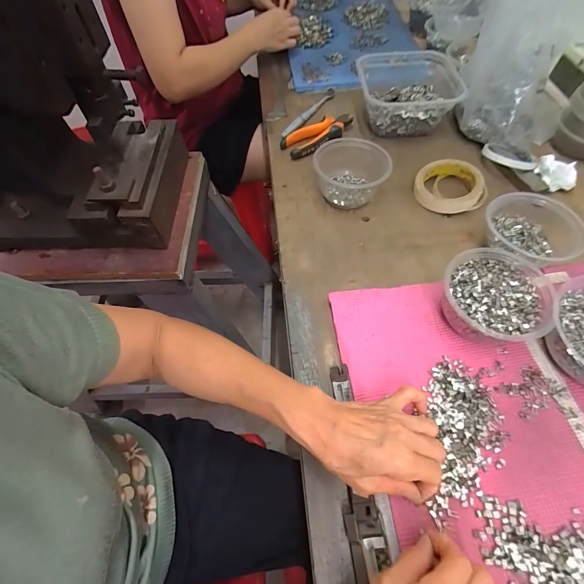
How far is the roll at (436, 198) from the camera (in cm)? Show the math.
Edges: (413, 187), (486, 188)
Actual size parallel to the image plane: about 11.7 cm
Size in the image = sqrt((486 - 413)^2 + (188 - 187)^2) = 73 px
Focal length: about 320 px
Depth = focal length * actual size / size in the image = 320 * 11.7 / 73 = 51.3 cm
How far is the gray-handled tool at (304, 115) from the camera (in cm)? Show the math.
Edges: (281, 137), (334, 89)
Actual size parallel to the image plane: about 14.1 cm
Size in the image = sqrt((334 - 281)^2 + (137 - 89)^2) = 72 px
Depth = focal length * actual size / size in the image = 320 * 14.1 / 72 = 62.7 cm
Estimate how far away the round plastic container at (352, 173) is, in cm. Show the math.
Edges: (313, 168), (392, 168)
Actual size parallel to the image plane: about 12.6 cm
Size in the image = 392 - 313 = 79 px
Depth = focal length * actual size / size in the image = 320 * 12.6 / 79 = 51.0 cm
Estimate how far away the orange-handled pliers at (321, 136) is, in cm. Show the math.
Edges: (284, 149), (348, 114)
Actual size parallel to the image plane: about 13.5 cm
Size in the image = sqrt((348 - 284)^2 + (149 - 114)^2) = 73 px
Depth = focal length * actual size / size in the image = 320 * 13.5 / 73 = 59.2 cm
